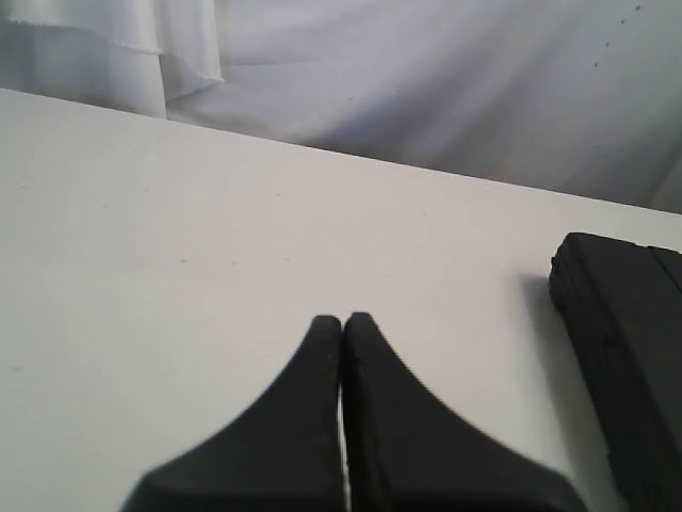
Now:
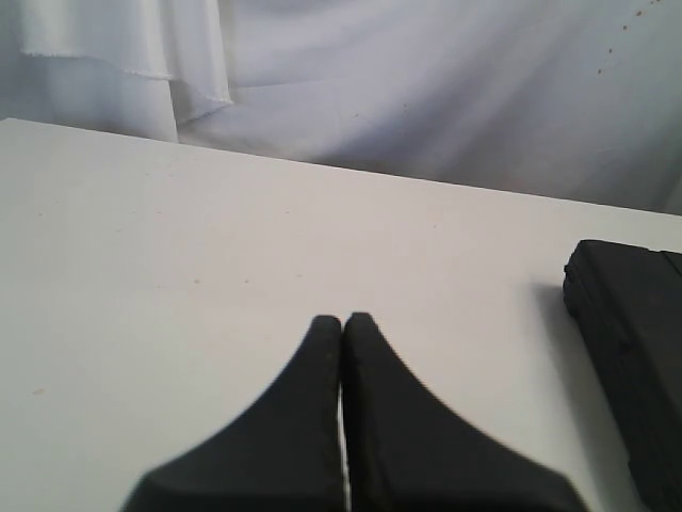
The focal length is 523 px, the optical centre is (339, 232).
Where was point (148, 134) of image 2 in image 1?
[137, 109]
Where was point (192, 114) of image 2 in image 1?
[182, 91]
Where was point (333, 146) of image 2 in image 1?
[325, 129]
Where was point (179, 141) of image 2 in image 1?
[168, 117]
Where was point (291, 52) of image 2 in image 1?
[286, 31]
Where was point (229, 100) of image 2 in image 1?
[221, 78]
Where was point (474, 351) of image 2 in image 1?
[460, 340]
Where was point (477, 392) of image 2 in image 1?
[462, 380]
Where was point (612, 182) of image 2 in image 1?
[601, 176]
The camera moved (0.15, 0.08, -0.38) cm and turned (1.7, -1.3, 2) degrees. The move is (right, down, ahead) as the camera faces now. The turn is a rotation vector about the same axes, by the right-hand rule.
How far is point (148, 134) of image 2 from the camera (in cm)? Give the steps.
In image 1: (137, 109)
Lens distortion: small
With the camera's turn undone = (137, 109) rotated by (-1.7, 1.3, -2) degrees = (148, 133)
Disparity in y = 133 - 134 = -1 px, too small to triangulate
Estimated depth ~ 80.9 cm
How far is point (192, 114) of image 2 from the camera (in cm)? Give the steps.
In image 1: (182, 91)
Lens distortion: small
With the camera's turn undone = (182, 91) rotated by (-1.7, 1.3, -2) degrees = (191, 114)
Disparity in x = 191 - 192 = -1 px, too small to triangulate
Estimated depth ~ 86.6 cm
